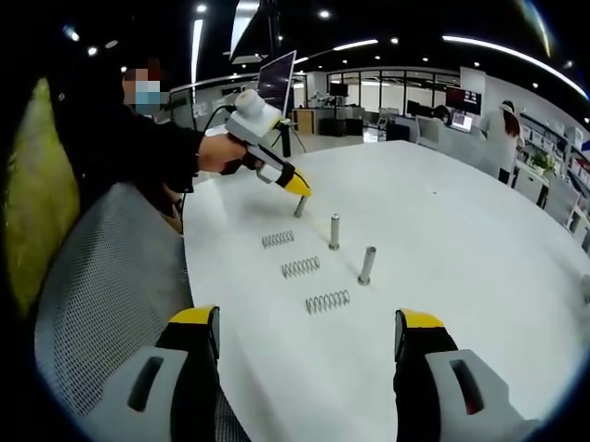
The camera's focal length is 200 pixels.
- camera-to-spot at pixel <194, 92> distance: 14.5 feet
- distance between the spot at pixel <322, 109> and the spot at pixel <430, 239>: 16.3 feet
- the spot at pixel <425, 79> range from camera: 11.9 feet
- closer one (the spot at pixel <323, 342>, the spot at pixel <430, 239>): the spot at pixel <323, 342>
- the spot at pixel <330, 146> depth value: 12.3 feet
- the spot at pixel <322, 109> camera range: 14.3 feet
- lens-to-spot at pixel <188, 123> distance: 15.5 feet
